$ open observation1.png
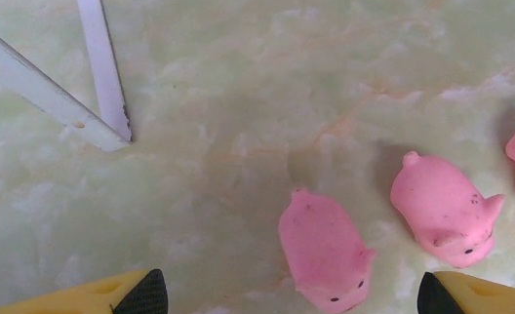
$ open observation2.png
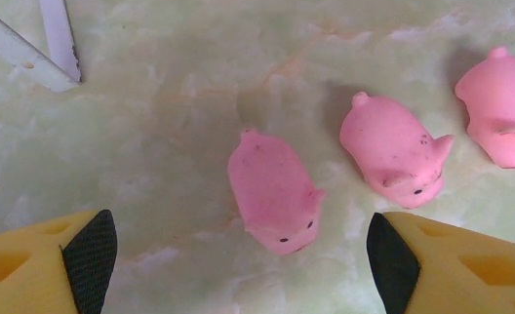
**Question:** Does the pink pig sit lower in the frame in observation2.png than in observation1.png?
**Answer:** no

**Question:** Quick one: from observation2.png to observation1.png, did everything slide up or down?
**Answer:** down

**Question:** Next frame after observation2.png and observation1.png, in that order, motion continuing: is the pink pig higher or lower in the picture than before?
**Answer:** lower

